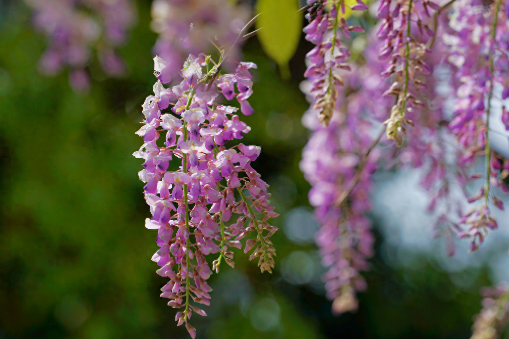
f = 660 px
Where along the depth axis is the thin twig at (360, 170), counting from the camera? 64.2 cm
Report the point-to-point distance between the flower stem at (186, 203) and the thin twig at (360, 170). 24.8 cm
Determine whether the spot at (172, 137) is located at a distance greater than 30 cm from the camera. Yes
